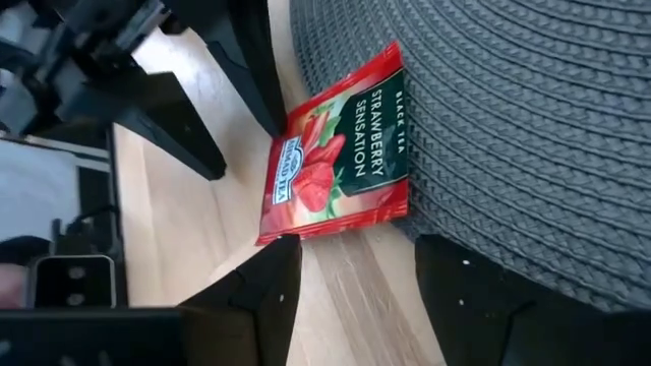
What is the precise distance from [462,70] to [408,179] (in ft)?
0.13

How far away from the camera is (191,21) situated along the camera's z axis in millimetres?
149

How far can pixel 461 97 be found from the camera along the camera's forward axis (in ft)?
0.35

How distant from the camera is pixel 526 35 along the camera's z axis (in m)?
0.10

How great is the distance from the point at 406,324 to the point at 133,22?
0.578ft

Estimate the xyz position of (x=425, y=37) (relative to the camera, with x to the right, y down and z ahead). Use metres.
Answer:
(0.036, -0.054, 0.119)

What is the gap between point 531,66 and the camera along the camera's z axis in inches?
3.83

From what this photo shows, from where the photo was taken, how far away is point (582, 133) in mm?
86

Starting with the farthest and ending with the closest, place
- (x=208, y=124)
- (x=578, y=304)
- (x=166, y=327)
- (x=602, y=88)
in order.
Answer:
(x=208, y=124)
(x=602, y=88)
(x=578, y=304)
(x=166, y=327)

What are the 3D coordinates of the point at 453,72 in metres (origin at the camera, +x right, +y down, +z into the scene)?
(0.043, -0.038, 0.111)

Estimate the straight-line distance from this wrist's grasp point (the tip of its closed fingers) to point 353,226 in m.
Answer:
0.007

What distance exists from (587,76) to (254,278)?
0.329 feet

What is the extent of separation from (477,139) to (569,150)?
0.02 m

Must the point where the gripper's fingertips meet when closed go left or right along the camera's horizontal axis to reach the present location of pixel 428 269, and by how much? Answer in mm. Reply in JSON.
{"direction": "right", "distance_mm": 19}

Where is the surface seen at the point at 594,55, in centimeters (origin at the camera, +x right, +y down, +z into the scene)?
(7.2, -3.5, 8.8)

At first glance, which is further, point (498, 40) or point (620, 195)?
point (498, 40)

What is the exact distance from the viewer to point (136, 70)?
180 millimetres

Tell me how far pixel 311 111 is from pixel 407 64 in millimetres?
46

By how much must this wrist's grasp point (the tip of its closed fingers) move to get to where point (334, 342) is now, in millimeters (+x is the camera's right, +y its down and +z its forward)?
(-8, 37, 8)

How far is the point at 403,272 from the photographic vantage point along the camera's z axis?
106 mm

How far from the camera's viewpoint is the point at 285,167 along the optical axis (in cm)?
14.7

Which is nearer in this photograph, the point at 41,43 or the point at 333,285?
the point at 333,285

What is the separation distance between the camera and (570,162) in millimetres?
85

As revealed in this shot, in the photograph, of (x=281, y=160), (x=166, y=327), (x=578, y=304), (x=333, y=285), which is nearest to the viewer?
(x=166, y=327)

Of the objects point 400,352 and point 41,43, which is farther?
point 41,43

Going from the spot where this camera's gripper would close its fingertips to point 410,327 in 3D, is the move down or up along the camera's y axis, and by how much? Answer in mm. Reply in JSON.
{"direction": "down", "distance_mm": 26}
